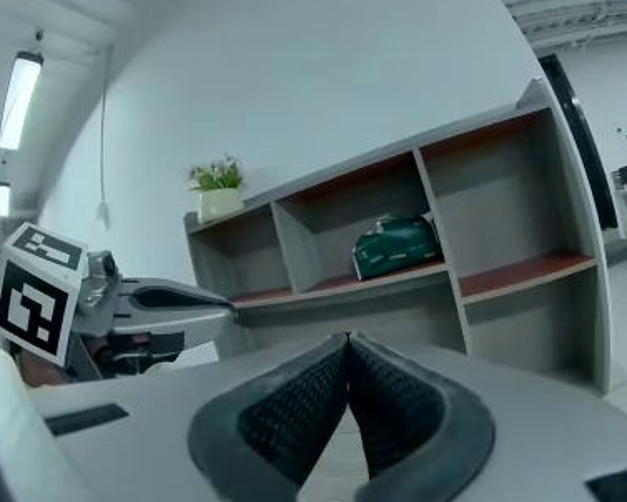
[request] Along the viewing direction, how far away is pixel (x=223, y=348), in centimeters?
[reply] Somewhere near 70.1 centimeters.
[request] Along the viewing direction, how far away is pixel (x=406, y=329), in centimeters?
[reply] Somewhere near 55.6 centimeters.
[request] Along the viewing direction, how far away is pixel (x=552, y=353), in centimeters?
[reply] Somewhere near 39.8 centimeters.
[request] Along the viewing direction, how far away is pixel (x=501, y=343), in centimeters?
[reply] Somewhere near 45.6 centimeters.
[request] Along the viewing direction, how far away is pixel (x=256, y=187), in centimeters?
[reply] Somewhere near 71.5 centimeters.
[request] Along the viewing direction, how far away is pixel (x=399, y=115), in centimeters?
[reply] Somewhere near 49.4 centimeters.
